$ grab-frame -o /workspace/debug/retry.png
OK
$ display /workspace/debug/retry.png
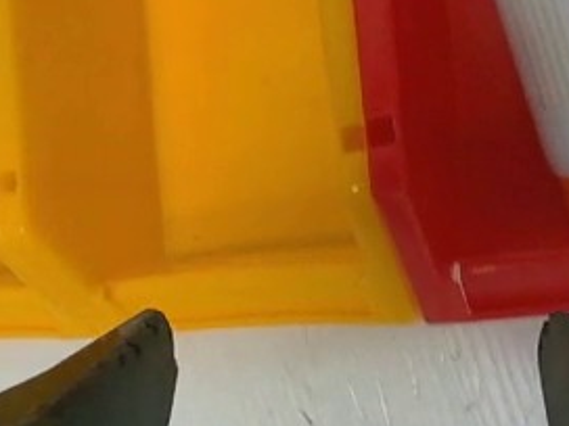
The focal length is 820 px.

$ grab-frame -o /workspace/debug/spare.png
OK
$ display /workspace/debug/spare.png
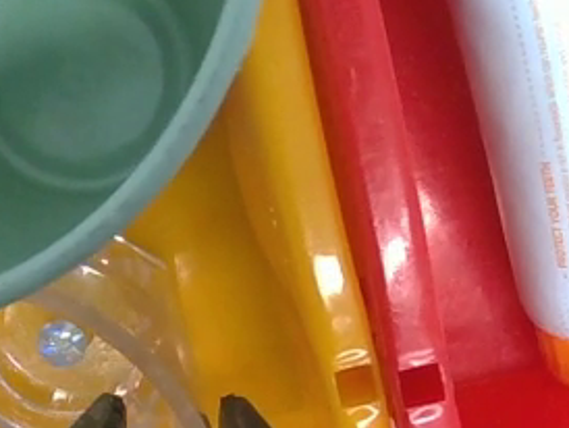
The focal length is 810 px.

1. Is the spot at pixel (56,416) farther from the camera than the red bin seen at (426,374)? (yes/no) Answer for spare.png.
yes
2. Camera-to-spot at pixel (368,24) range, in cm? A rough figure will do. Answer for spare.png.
about 13 centimeters
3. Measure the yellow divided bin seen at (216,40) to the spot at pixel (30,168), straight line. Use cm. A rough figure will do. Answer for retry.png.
about 9 centimeters
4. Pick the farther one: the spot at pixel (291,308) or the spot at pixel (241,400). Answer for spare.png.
the spot at pixel (291,308)
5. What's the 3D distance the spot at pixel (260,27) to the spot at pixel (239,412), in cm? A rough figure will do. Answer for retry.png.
about 15 centimeters
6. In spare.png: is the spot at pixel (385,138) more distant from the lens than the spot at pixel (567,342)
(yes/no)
no
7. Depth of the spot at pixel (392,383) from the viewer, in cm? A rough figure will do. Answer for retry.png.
about 29 centimeters
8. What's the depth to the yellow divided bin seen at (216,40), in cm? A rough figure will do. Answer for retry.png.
about 32 centimeters
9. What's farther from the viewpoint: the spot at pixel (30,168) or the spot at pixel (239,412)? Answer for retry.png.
the spot at pixel (239,412)
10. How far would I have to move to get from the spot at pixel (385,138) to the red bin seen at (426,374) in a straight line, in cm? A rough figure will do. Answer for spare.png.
about 4 centimeters
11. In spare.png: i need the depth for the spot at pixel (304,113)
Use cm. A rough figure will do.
about 13 centimeters
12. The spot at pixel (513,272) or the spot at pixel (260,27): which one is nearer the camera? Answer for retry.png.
the spot at pixel (513,272)
